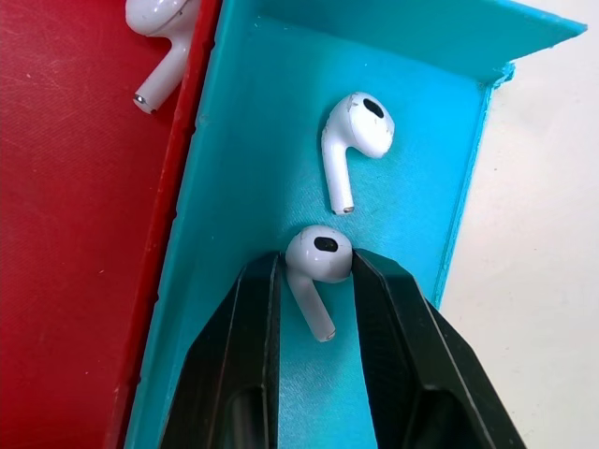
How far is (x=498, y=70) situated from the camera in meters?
0.101

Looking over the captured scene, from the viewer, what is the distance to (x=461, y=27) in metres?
0.085

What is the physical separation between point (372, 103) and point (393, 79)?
18mm

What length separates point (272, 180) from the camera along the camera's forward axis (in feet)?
0.344

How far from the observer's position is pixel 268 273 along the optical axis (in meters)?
0.078

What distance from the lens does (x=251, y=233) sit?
10.5cm

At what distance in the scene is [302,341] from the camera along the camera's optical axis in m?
0.108

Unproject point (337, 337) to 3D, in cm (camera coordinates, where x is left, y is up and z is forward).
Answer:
(-1.3, -3.3, 10.9)

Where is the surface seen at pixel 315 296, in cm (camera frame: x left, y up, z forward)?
(-0.6, -2.0, 10.4)

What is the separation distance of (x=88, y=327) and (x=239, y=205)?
0.186ft

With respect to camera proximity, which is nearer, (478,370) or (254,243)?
(478,370)

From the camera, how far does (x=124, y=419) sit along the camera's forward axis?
76 mm

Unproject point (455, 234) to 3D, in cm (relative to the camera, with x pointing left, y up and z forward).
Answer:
(-4.9, -0.3, 11.2)

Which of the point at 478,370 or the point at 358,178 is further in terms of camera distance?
the point at 358,178

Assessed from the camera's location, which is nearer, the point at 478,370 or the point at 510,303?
the point at 478,370

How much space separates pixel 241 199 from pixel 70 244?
5.0cm

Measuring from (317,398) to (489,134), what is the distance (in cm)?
9.4

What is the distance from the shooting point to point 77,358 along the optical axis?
10.7 cm

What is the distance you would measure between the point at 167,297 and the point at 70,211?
5.0cm

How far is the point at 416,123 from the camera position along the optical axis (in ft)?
0.354

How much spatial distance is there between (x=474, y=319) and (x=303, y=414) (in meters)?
0.061
